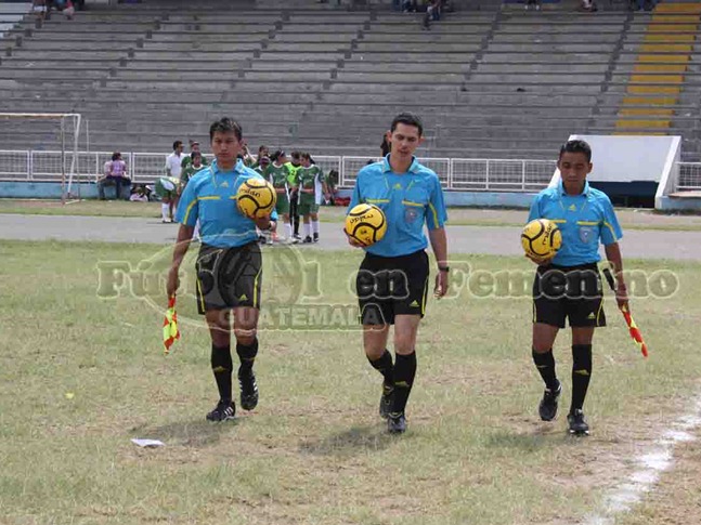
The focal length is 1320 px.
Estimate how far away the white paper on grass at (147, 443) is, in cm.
802.3
